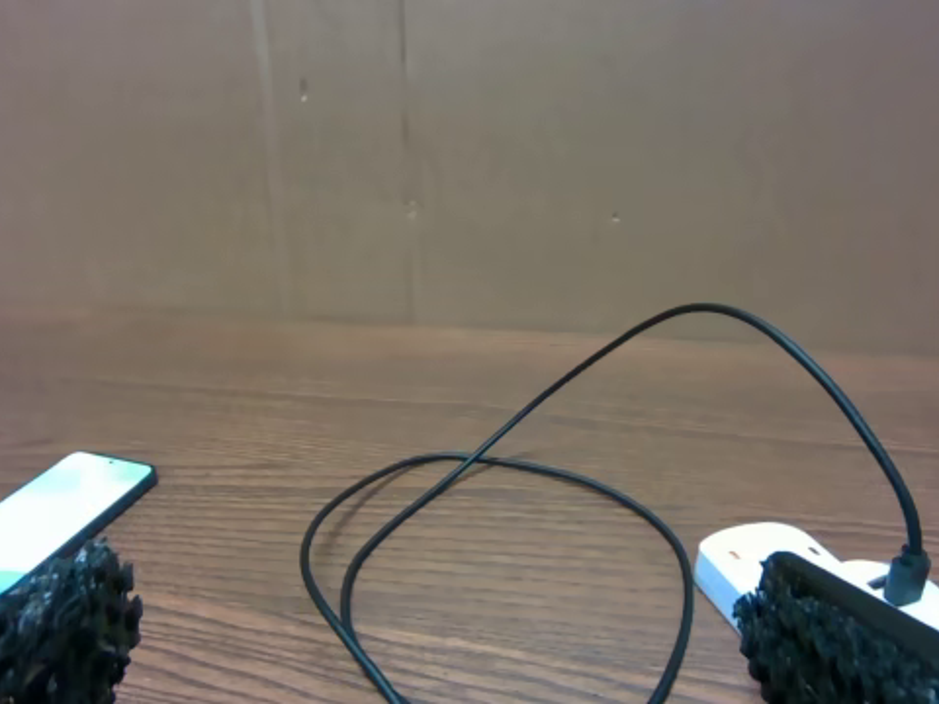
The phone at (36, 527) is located 378 mm from the end effector's fingertips.
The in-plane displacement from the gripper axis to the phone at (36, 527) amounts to 247 mm left and 180 mm down.
